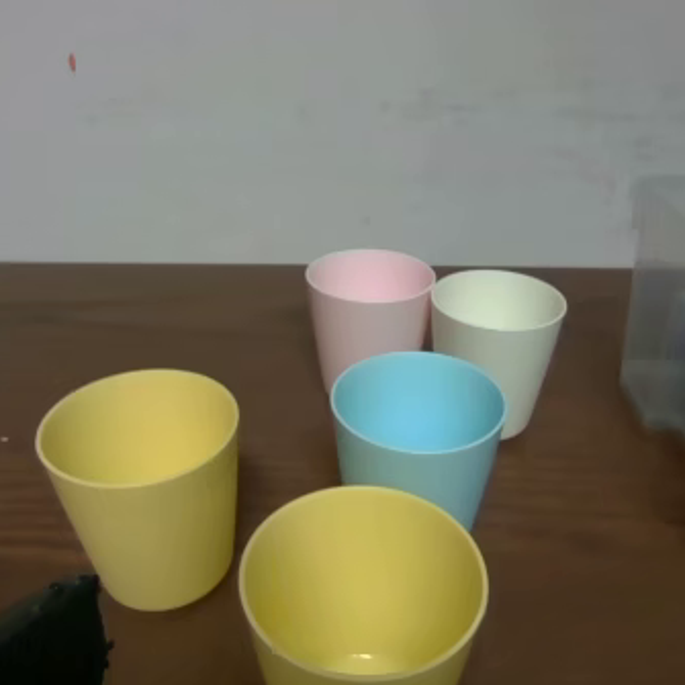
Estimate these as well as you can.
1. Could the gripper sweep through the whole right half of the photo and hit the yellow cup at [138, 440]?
No.
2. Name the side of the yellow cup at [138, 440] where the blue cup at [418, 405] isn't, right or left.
Left.
